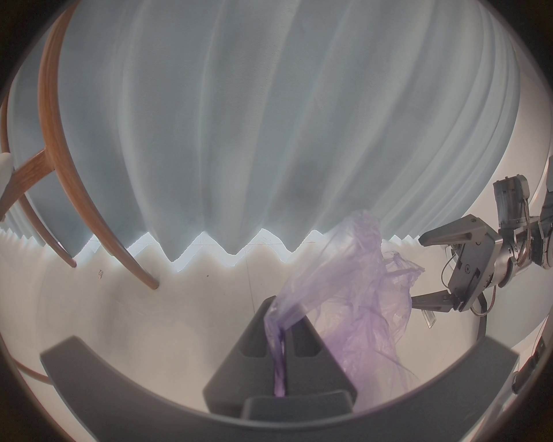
Query: What's the distance from my viewpoint to the spot at pixel (412, 232)?
Result: Maybe 29.6 inches.
Query: Give me the difference in range between the spot at pixel (271, 201) and the spot at pixel (211, 98), the first being farther.
Result: Around 9.2 inches deeper.
Query: Give the depth of the spot at pixel (388, 242) relative to the camera.
Result: I'd estimate 28.9 inches.
Query: Find the depth of the spot at pixel (275, 207).
Result: Around 17.7 inches.
Query: Along the viewing direction, how far away is the spot at pixel (370, 184)?
Result: Depth: 15.8 inches.
Query: Give the 3D distance separating the spot at pixel (211, 98) and the spot at pixel (370, 184).
Result: I get 18.0 inches.
